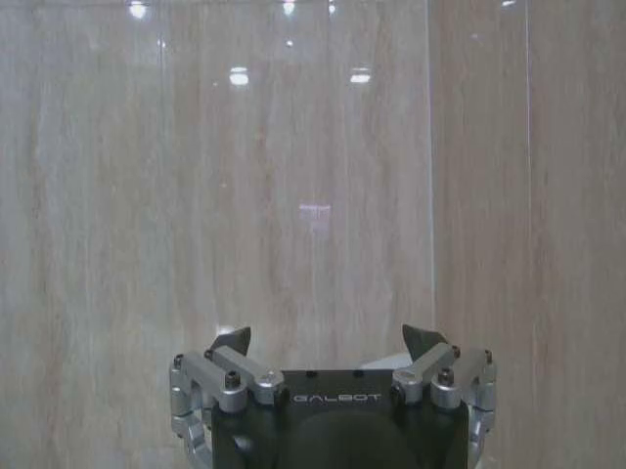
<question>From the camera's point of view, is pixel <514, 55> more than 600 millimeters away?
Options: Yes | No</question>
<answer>No</answer>
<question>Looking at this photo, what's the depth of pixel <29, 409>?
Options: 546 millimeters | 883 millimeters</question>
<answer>546 millimeters</answer>
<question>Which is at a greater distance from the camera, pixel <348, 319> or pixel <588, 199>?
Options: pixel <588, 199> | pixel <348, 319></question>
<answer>pixel <348, 319></answer>
